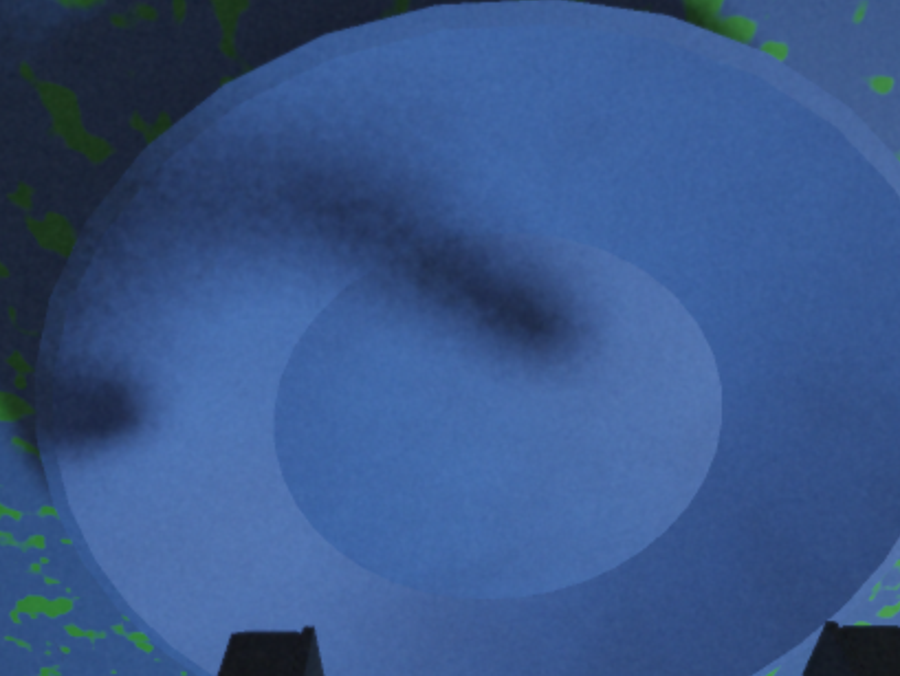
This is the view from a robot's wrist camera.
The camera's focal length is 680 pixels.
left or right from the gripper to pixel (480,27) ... Left
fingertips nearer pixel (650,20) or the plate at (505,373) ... The plate
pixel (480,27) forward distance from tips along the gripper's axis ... 3.6cm
